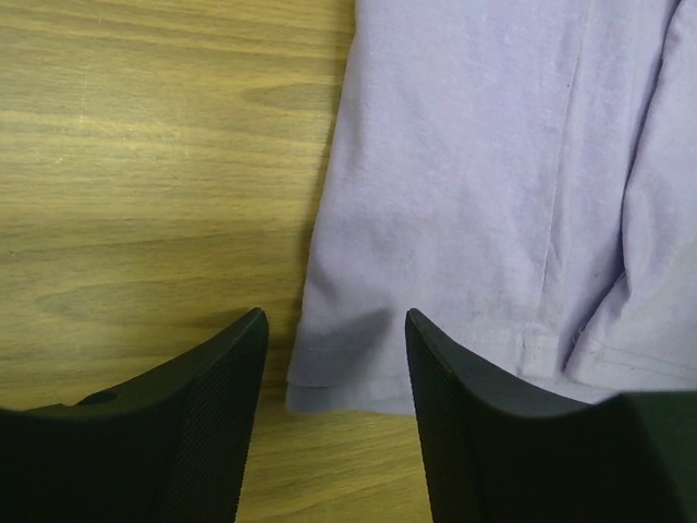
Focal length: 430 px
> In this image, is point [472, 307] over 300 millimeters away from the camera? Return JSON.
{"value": false}
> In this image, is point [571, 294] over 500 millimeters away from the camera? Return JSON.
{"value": false}
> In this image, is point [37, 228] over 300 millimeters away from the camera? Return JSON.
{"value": false}
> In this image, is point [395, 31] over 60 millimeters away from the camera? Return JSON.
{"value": true}
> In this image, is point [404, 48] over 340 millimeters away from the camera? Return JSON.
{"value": false}
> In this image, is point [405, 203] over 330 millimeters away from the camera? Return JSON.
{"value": false}
